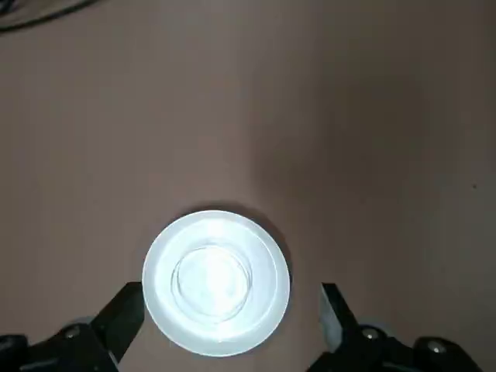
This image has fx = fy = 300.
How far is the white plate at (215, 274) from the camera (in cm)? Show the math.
Physical size ~ 18.7 cm
Opposite edges: (216, 210), (216, 356)
Apparent size = 356 - 210 = 146 px
Distance = focal length * physical size / apparent size = 300 * 18.7 / 146 = 38.4 cm
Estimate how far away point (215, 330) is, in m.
0.390
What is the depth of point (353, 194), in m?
0.373
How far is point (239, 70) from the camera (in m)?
0.376
